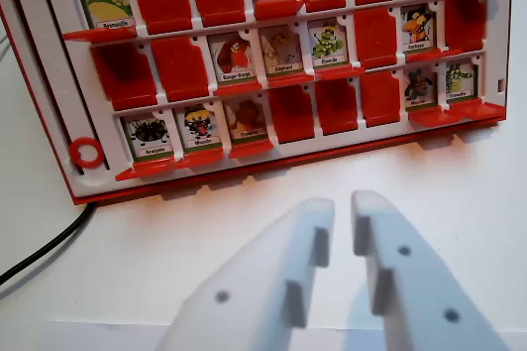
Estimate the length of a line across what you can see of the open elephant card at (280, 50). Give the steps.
Actual span ~ 2.5 cm
Endpoints: (262, 54), (300, 47)
Apparent span = sqrt((300 - 262)**2 + (54 - 47)**2) = 39 px
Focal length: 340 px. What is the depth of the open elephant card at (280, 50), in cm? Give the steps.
Distance from the camera = focal length * actual span / apparent span = 340 * 2.5 / 39 = 21.8 cm
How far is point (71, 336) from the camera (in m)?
0.199
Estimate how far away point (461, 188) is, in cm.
24.3
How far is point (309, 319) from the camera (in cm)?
20.7
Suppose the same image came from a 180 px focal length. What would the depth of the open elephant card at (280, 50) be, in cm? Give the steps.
Distance from the camera = focal length * actual span / apparent span = 180 * 2.5 / 39 = 11.5 cm
